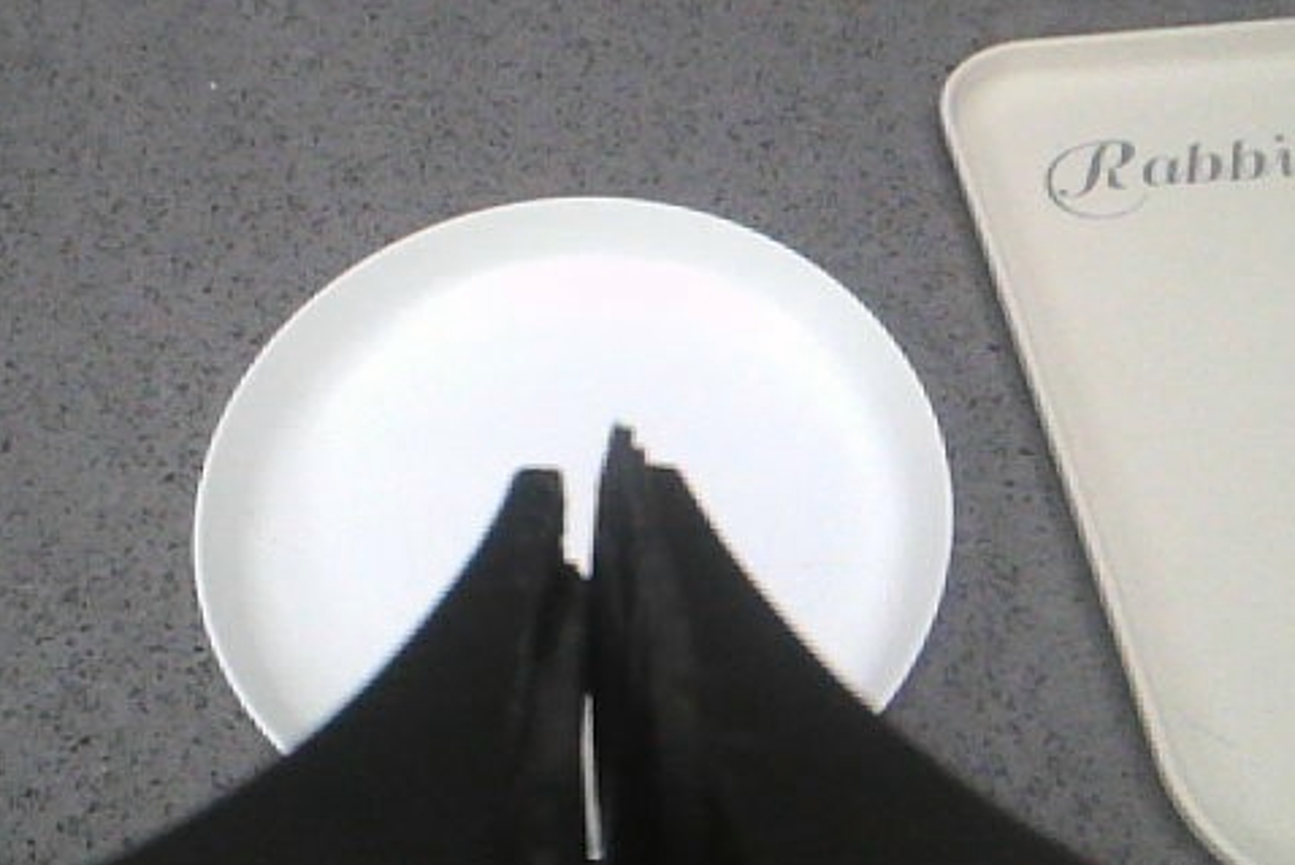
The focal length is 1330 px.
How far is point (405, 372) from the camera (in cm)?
37.3
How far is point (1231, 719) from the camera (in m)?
0.297
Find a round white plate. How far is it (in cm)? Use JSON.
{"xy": [483, 348], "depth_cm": 37.9}
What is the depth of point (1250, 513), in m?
0.328
